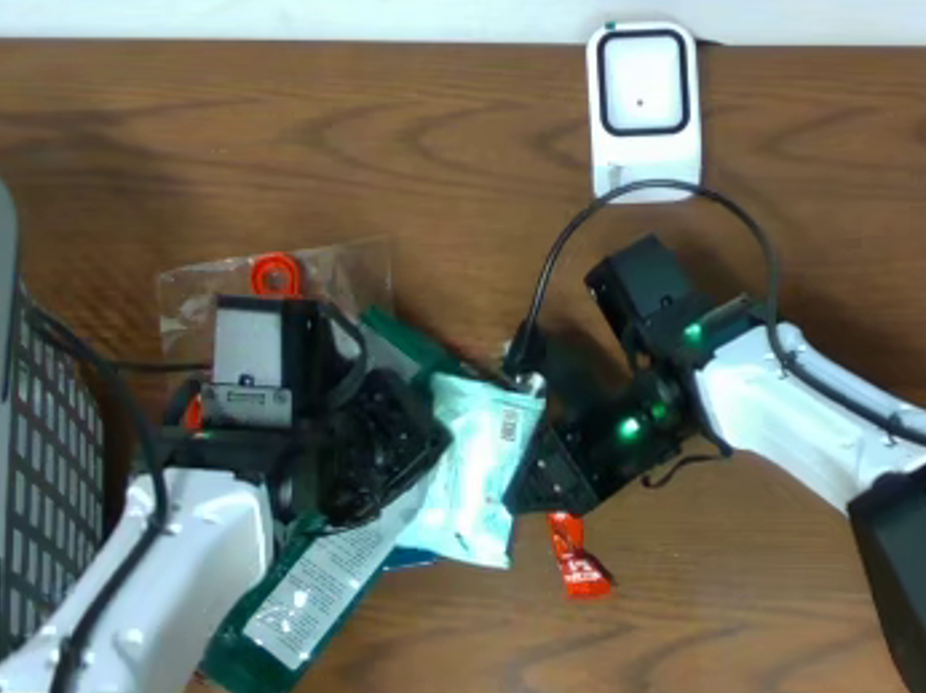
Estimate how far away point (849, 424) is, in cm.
58.8
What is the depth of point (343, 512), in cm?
80.7
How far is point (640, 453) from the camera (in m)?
0.818
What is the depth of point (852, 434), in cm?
58.3
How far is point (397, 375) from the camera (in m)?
0.783
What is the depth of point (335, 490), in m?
0.751
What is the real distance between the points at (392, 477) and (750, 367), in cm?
25.3
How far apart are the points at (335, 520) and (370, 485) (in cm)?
4.7
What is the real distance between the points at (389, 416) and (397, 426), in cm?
0.9
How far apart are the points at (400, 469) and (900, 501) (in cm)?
36.1
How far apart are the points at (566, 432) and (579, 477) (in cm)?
3.3
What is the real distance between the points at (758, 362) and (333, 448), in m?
0.260
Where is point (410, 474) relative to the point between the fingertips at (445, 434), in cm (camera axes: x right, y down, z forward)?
-1.4, 2.9, -7.9
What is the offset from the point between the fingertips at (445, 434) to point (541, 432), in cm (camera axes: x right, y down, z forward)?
7.2, 0.0, -6.6
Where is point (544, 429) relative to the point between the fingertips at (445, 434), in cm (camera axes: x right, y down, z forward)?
7.4, -0.1, -6.8
